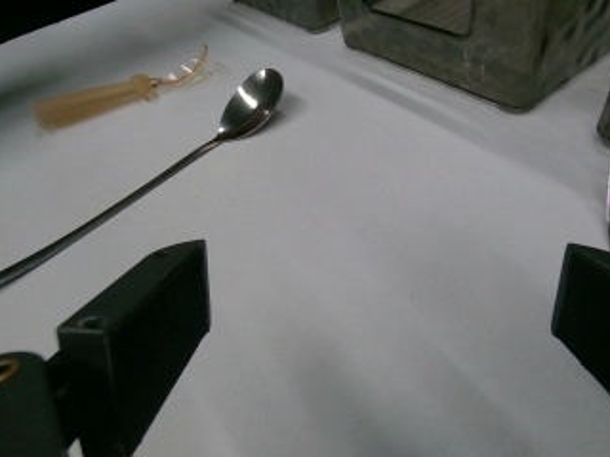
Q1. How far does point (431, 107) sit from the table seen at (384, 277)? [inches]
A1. About 4.4in

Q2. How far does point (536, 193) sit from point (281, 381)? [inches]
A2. About 5.0in

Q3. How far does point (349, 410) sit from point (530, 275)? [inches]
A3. About 3.1in

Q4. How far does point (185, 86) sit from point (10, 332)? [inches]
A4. About 7.6in

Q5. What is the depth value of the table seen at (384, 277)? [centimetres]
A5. About 15.8cm

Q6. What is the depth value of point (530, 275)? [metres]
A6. About 0.142m

